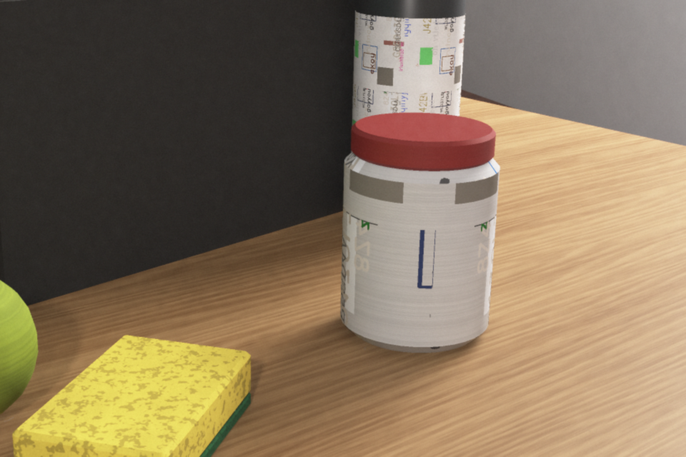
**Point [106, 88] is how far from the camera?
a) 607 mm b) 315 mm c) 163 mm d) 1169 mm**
a

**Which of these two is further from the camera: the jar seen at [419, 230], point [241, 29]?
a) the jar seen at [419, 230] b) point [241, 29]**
b

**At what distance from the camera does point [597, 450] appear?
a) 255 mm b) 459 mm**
b

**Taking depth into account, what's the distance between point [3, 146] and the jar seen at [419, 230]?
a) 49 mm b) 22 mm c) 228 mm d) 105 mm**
c

